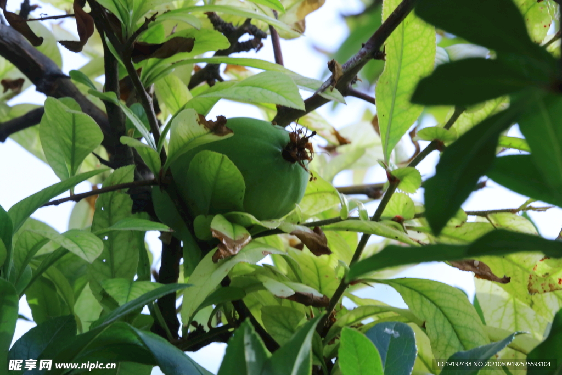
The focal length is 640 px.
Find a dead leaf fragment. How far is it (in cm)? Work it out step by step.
Location: (161, 49)
Endpoints: (131, 54), (194, 42)
Apparent span = √((194 - 131)² + (54 - 42)²) = 64 px
Actual span ≈ 3.6 cm
Depth = focal length · actual span / apparent span = 640 · 3.6 / 64 = 36.0 cm
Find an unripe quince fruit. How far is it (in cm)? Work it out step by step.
Location: (258, 167)
Endpoints: (173, 163), (307, 169)
Apparent span = √((307 - 173)² + (169 - 163)²) = 134 px
Actual span ≈ 7.2 cm
Depth = focal length · actual span / apparent span = 640 · 7.2 / 134 = 34.4 cm
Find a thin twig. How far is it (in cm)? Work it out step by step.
Location: (496, 211)
Endpoints: (414, 216), (553, 206)
Apparent span = √((553 - 414)² + (216 - 206)²) = 139 px
Actual span ≈ 8.5 cm
Depth = focal length · actual span / apparent span = 640 · 8.5 / 139 = 39.1 cm
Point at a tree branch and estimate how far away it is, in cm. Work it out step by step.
Location: (377, 217)
Endpoints: (319, 332), (455, 107)
Apparent span = √((455 - 319)² + (332 - 107)²) = 263 px
Actual span ≈ 14.4 cm
Depth = focal length · actual span / apparent span = 640 · 14.4 / 263 = 35.0 cm
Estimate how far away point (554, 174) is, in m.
0.221
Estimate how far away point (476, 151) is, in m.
0.200
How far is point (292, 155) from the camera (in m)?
0.344
